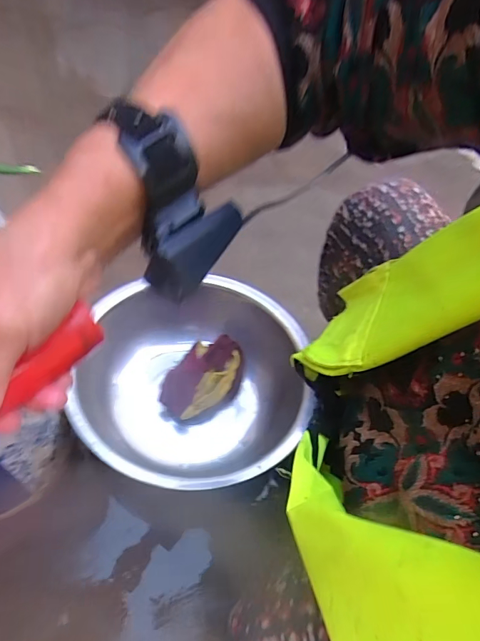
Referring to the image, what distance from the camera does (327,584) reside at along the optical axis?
0.172m

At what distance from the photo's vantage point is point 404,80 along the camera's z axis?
0.240 meters

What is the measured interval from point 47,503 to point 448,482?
23.63 inches

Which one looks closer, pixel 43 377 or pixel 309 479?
pixel 43 377

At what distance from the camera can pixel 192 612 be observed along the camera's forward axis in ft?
1.651

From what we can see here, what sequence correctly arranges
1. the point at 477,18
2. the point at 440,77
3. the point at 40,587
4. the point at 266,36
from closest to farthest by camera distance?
the point at 477,18 < the point at 440,77 < the point at 266,36 < the point at 40,587

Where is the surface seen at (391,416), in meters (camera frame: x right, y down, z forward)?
(0.094, 0.064, 0.265)

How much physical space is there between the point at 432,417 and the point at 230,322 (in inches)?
22.23

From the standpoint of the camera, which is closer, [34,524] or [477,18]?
[477,18]

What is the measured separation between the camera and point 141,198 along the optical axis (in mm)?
228

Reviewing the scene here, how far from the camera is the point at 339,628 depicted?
0.535 ft

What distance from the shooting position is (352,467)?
0.845 ft

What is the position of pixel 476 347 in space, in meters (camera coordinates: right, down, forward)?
(0.111, 0.017, 0.213)

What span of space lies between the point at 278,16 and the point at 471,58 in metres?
0.099

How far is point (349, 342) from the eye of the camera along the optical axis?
0.911 ft

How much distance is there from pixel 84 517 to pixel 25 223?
0.585 m

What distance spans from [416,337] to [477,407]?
4.7 centimetres

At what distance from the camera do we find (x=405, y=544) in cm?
15.0

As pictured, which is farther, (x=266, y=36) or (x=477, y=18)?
(x=266, y=36)

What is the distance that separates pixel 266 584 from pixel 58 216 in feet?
1.818

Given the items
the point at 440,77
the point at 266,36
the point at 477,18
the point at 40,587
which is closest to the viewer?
the point at 477,18

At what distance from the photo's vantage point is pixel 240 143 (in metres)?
0.268

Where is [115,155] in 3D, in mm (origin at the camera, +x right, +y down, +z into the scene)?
(-63, -76, 217)
